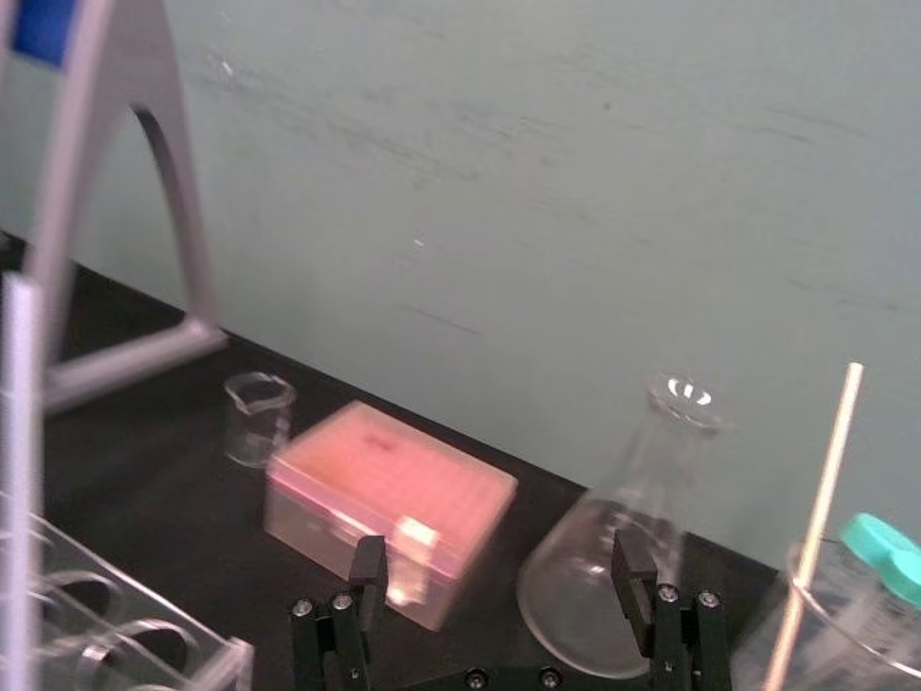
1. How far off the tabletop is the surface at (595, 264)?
0.098 m
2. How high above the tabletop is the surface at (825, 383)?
0.059 m
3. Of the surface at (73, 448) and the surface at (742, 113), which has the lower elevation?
the surface at (73, 448)
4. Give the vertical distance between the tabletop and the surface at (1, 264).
0.000 m
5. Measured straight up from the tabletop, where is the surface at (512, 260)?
0.070 m
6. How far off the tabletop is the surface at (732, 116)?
0.276 m
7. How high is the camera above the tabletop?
0.257 m
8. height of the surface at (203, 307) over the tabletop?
0.035 m
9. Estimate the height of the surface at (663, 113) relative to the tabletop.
0.264 m
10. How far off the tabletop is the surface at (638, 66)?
0.299 m
